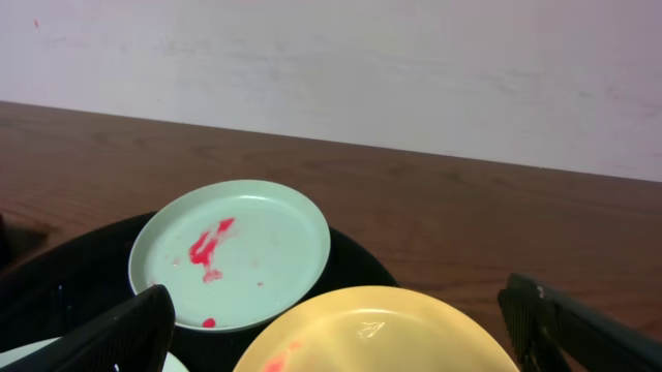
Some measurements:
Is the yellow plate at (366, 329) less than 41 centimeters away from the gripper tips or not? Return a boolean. true
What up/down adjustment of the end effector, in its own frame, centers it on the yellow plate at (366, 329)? down by 14.1 centimeters
